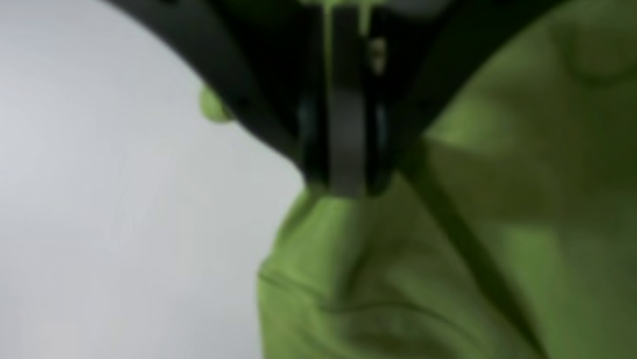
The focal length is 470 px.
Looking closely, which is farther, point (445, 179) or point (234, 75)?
point (445, 179)

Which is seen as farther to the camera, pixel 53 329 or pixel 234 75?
pixel 53 329

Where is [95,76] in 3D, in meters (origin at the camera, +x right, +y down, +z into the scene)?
(-0.087, -0.040, 0.184)

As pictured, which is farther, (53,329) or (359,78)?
(53,329)

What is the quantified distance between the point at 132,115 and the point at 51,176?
0.036 meters

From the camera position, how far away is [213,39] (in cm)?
6.3

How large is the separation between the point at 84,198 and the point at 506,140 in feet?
0.537

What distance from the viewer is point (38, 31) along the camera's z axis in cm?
18.3

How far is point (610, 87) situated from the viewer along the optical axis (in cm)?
19.4

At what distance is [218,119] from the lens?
7.28 inches

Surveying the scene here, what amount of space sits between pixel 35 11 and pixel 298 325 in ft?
0.514

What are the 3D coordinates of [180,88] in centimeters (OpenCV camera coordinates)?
(-5.5, -3.7, 18.7)

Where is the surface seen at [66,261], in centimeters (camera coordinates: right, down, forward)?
(-9.2, 2.9, 18.0)

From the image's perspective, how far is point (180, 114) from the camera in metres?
0.186

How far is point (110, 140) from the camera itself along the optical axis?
7.22 inches

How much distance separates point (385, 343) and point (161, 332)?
8.2 centimetres

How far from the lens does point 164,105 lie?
0.186 metres

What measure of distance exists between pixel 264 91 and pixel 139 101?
0.124 metres

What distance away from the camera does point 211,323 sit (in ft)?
0.602

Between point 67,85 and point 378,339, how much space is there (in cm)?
15.0

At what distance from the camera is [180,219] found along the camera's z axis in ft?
0.604
